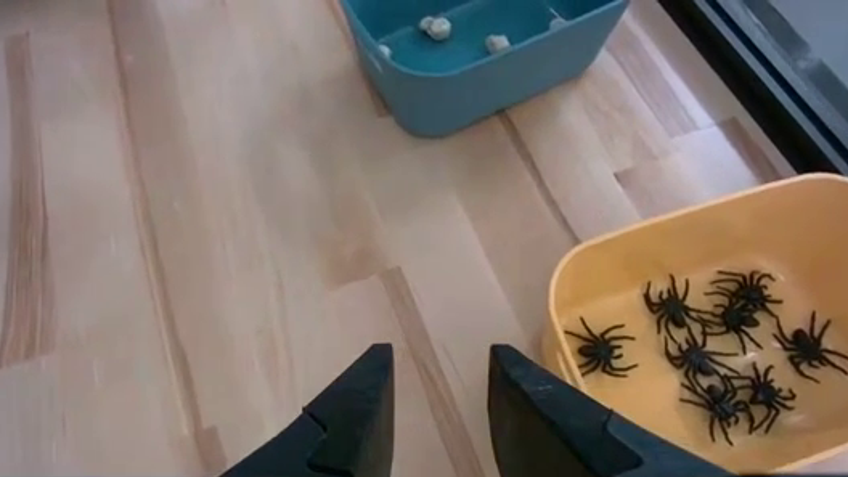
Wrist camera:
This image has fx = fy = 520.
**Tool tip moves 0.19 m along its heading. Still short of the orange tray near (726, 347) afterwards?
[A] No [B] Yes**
A

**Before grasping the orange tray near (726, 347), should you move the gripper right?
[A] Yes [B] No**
A

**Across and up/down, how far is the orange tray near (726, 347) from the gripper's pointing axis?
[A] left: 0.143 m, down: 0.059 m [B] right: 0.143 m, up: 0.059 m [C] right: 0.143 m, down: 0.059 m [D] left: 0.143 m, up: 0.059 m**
C

